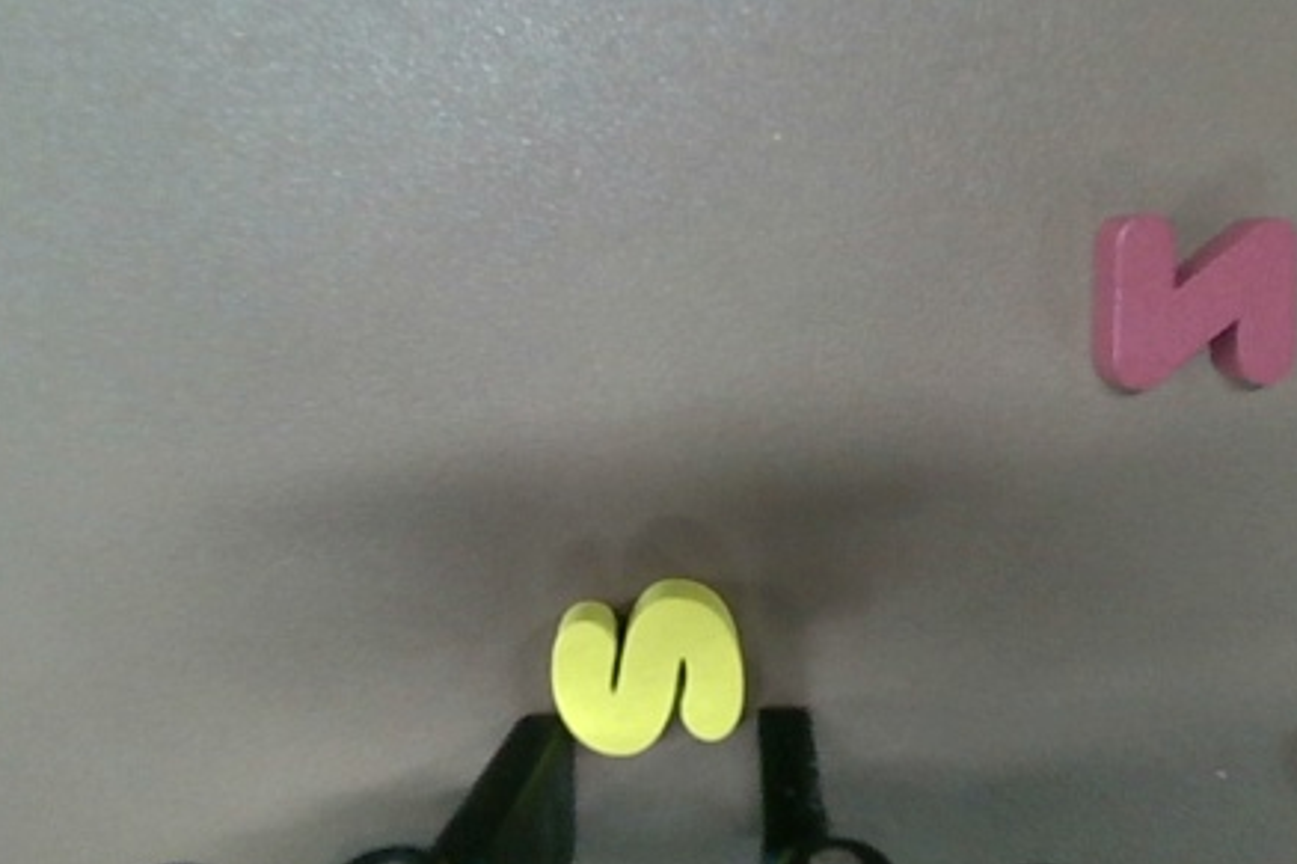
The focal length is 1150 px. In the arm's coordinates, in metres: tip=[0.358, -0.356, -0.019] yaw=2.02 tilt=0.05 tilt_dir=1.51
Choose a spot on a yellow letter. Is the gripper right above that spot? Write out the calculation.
Yellow letter: pixel (612, 687)
Going straight down, the gripper lands at: (658, 777)
Offset right in the picture: about -0.005 m
Offset up in the picture: about 0.020 m
Picture right, in the arm's axes = (cos(yaw), sin(yaw)) = (cos(2.02), sin(2.02)) = (-0.434, 0.901)
Picture up, in the arm's axes = (-sin(yaw), cos(yaw)) = (-0.901, -0.434)
Move = offset right * picture right + offset up * picture up = -0.005 * (-0.434, 0.901) + 0.020 * (-0.901, -0.434) = (-0.016, -0.013) m
Target = tip + move = (0.358, -0.356) + (-0.016, -0.013) = (0.342, -0.369) m
Distance to move = sqrt((-0.016)^2 + (-0.013)^2) = 0.021 m
Lined up (within 0.02 m)? 0.021 >= 0.02, so no
